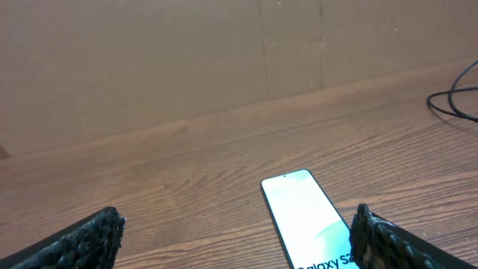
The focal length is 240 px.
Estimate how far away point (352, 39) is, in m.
0.600
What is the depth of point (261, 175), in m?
0.378
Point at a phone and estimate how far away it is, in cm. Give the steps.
Location: (311, 225)
Endpoints: (280, 235), (338, 213)
Apparent span = √((338 - 280)² + (235 - 213)²) = 62 px
Real span ≈ 7.4 cm
Distance = focal length · real span / apparent span = 240 · 7.4 / 62 = 28.6 cm
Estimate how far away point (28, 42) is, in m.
0.497
